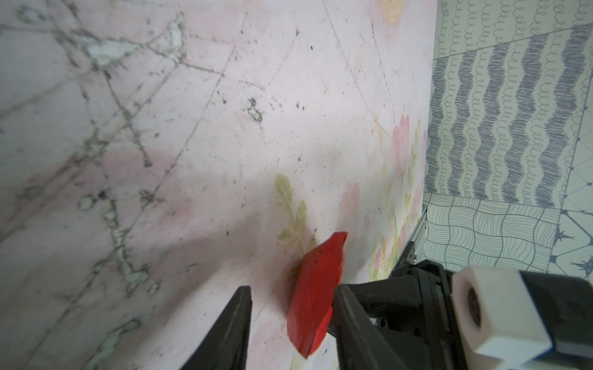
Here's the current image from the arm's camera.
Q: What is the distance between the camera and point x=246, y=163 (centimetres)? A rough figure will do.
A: roughly 12 centimetres
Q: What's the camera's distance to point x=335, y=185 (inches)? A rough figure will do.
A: roughly 8 inches
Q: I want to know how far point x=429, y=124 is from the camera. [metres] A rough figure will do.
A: roughly 0.60 metres
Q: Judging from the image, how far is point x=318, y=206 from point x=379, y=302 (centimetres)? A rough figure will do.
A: roughly 8 centimetres
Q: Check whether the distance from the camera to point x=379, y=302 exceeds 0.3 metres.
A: nope
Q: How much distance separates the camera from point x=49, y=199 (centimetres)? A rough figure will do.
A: roughly 6 centimetres
